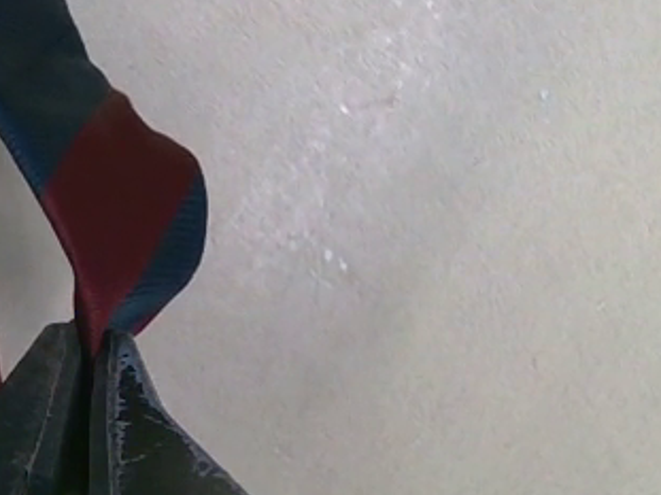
please estimate depth for the point at (489,166) -> 258 mm, roughly.
whats closer to the camera the point at (49,134) or the point at (234,54) -> Going with the point at (49,134).
Distance from camera to the point at (24,5): does it exceed 70 mm? -> yes
ok so the point at (166,434) and the point at (294,279), which one is further away from the camera in this shot -> Probably the point at (294,279).
